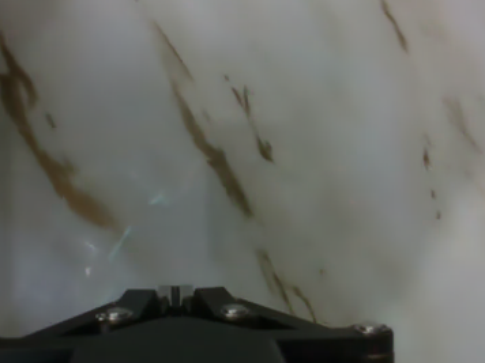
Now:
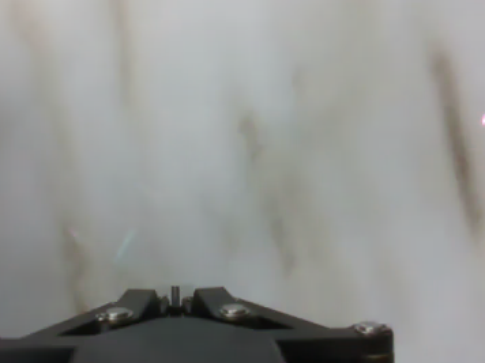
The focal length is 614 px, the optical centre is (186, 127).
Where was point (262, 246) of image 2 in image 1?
[371, 26]
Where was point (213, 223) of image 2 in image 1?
[316, 9]
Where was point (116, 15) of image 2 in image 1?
out of view
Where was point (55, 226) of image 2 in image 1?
[151, 36]
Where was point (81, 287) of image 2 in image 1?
[186, 95]
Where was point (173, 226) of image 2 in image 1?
[275, 18]
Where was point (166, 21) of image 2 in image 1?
out of view
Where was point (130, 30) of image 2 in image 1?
out of view
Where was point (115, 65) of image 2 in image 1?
out of view
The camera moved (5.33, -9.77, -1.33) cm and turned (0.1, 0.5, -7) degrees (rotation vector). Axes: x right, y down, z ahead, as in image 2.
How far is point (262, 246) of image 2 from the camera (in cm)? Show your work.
Same point in image 1: (371, 26)
Lens distortion: small
Without the rotation = (371, 26) rotated by (-0.1, -0.5, 7) degrees = (376, 50)
Disparity in y = 50 - 246 = -196 px
Pixels from centre = 50 - 127 = -77 px
Depth = (focal length · move down - pixels from centre · move ahead) / disparity = (614 · (-9.77) - (-77) · (-1.33)) / (-196) = (-5998.78 - 102.41) / (-196) = -6101.19 / (-196) = 31.1 cm
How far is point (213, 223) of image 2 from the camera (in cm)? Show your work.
Same point in image 1: (316, 9)
Lens distortion: small
Without the rotation = (316, 9) rotated by (-0.1, -0.5, 7) degrees = (324, 27)
Disparity in y = 27 - 223 = -196 px
Pixels from centre = 27 - 127 = -100 px
Depth = (focal length · move down - pixels from centre · move ahead) / disparity = (614 · (-9.77) - (-100) · (-1.33)) / (-196) = (-5998.78 - 133) / (-196) = -6131.78 / (-196) = 31.3 cm
